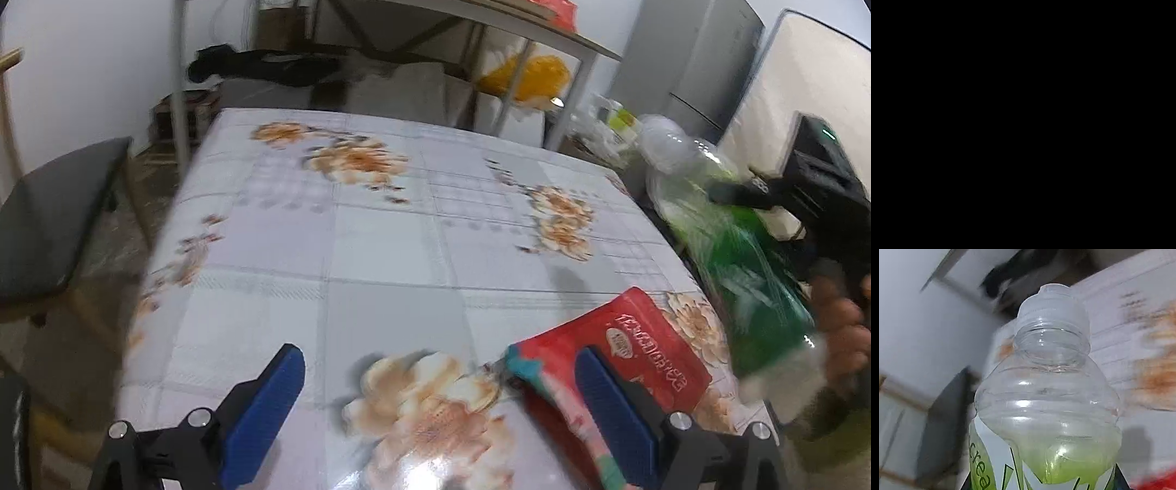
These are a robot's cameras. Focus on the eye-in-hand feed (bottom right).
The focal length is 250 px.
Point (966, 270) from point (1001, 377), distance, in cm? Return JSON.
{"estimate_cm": 153.4}
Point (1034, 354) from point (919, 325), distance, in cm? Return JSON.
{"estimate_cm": 142.4}
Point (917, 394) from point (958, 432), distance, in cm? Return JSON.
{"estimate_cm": 68.9}
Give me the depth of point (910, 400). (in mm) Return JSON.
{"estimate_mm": 1107}
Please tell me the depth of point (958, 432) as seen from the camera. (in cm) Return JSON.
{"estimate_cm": 74.1}
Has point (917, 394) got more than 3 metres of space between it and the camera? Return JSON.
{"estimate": false}
